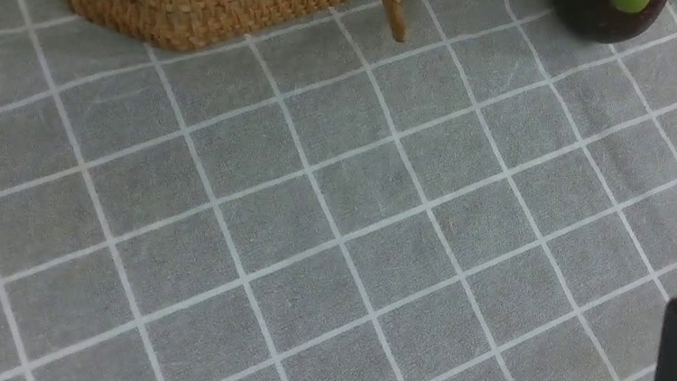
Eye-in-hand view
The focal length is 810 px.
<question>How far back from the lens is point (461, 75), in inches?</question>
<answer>17.3</answer>
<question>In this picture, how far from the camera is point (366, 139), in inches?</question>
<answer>16.4</answer>
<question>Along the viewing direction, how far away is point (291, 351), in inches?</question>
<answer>14.9</answer>
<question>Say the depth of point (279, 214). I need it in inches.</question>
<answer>15.7</answer>
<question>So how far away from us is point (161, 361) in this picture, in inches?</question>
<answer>14.5</answer>
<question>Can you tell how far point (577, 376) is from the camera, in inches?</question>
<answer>15.5</answer>
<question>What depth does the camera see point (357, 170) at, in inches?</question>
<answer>16.2</answer>
